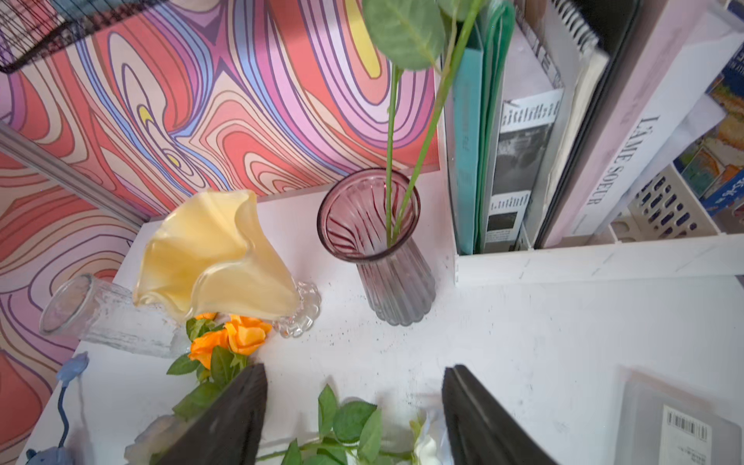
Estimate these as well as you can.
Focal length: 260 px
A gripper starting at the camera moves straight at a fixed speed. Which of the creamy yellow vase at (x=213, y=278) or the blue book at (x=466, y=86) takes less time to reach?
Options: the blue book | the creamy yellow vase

the blue book

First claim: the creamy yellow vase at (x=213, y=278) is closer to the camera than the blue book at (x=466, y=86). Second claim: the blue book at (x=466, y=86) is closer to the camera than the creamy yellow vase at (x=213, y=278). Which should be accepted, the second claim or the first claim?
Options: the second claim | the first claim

the second claim

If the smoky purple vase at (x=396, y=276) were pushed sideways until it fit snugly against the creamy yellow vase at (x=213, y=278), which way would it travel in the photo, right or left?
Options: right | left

left

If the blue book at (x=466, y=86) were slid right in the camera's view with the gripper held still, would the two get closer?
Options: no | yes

no

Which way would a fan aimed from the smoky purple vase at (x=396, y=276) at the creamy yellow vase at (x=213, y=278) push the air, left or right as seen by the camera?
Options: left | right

left

